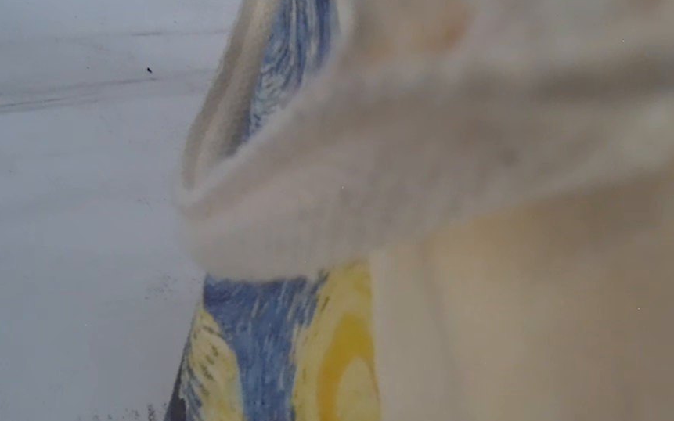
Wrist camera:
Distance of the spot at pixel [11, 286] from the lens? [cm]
26.1cm.

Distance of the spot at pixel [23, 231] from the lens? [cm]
27.5cm.

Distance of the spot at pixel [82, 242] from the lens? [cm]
27.9cm.

